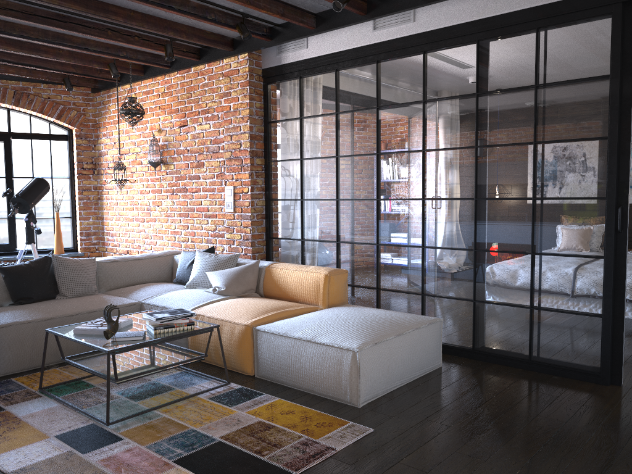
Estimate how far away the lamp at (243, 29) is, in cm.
451.5
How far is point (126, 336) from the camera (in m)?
3.159
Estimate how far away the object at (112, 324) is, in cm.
302.7
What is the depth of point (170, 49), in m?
5.136
